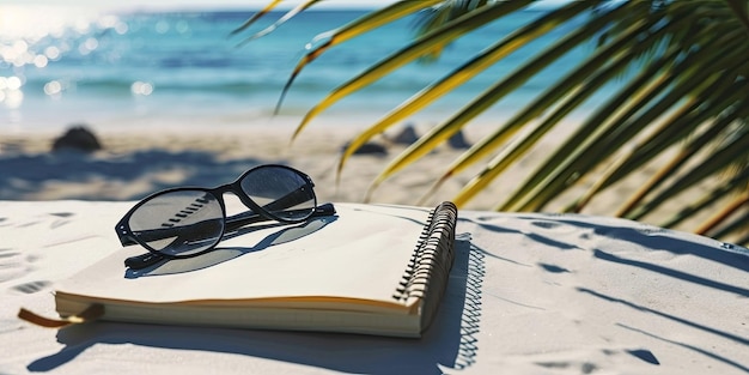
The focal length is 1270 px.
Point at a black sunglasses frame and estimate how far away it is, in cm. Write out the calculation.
Pixel: (227, 222)
Opposite edges: (115, 229), (314, 193)
Span in the image = sqrt((314 - 115)^2 + (229 - 193)^2) = 202 px
Real span ≈ 13.8 cm
Depth = focal length * real span / span in the image = 1270 * 13.8 / 202 = 86.8 cm
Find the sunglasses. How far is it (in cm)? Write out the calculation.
Pixel: (208, 212)
Opposite edges: (120, 239), (314, 183)
Span in the image = sqrt((314 - 120)^2 + (239 - 183)^2) = 202 px
Real span ≈ 13.1 cm
Depth = focal length * real span / span in the image = 1270 * 13.1 / 202 = 82.4 cm
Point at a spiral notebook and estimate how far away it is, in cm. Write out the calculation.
Pixel: (287, 278)
Opposite edges: (22, 314), (452, 256)
Span in the image = sqrt((452 - 22)^2 + (314 - 256)^2) = 434 px
Real span ≈ 24.5 cm
Depth = focal length * real span / span in the image = 1270 * 24.5 / 434 = 71.7 cm
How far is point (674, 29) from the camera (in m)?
1.048
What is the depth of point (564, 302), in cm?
76.3
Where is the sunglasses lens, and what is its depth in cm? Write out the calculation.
Pixel: (178, 223)
Opposite edges: (131, 227), (223, 219)
Span in the image = sqrt((223 - 131)^2 + (227 - 219)^2) = 92 px
Real span ≈ 5.9 cm
Depth = focal length * real span / span in the image = 1270 * 5.9 / 92 = 81.4 cm
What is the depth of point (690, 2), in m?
1.034
